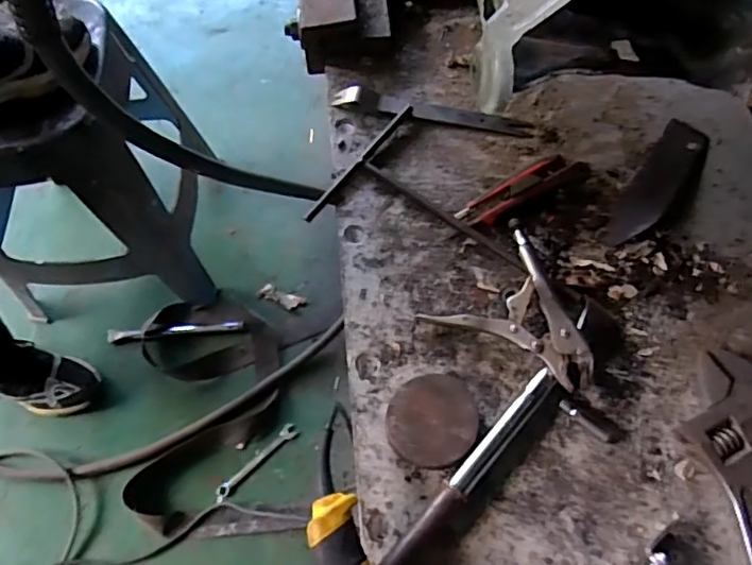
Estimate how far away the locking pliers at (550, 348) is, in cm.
58.2
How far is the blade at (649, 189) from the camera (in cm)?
66.3
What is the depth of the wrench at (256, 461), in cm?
106.4
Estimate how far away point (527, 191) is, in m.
0.63
